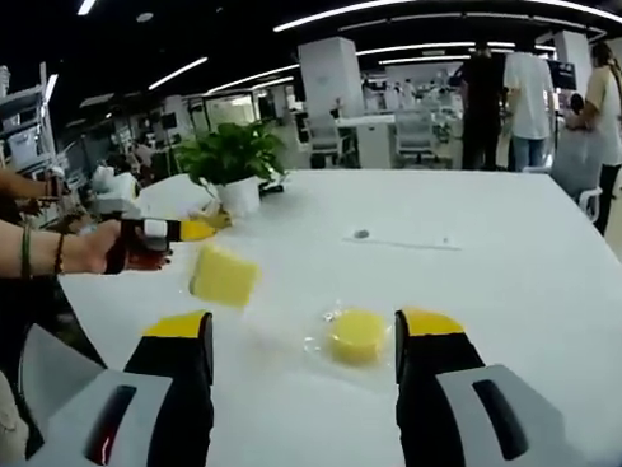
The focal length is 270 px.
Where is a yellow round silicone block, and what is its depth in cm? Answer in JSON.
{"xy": [358, 335], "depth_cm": 33.0}
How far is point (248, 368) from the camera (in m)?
0.338
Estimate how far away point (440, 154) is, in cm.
302.2
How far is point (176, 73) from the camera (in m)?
4.666
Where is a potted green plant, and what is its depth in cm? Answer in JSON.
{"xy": [233, 157], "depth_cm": 80.3}
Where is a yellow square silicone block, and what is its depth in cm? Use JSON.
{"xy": [225, 278], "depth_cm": 34.3}
